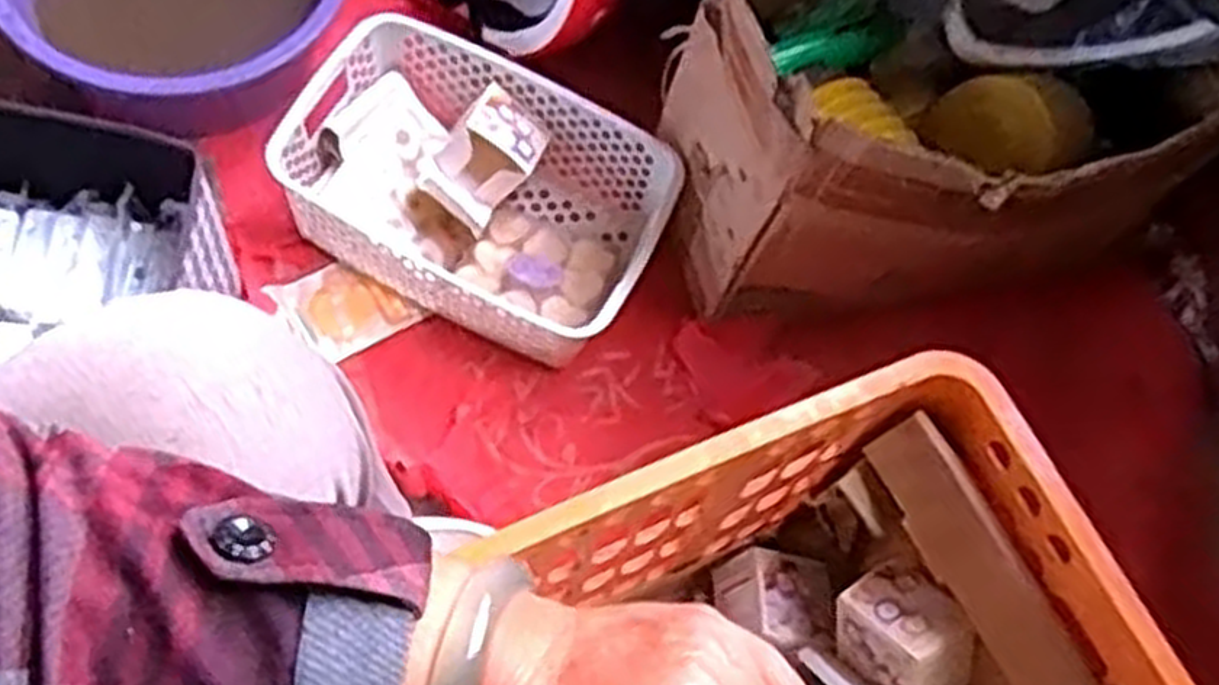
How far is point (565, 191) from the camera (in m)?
0.859
